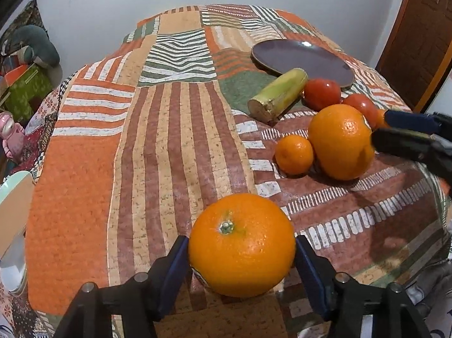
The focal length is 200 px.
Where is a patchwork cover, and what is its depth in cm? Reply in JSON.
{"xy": [83, 174], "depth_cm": 14.1}
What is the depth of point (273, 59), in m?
0.291
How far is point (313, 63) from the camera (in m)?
0.307
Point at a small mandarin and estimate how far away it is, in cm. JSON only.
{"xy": [294, 154], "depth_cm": 15.0}
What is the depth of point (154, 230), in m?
0.131
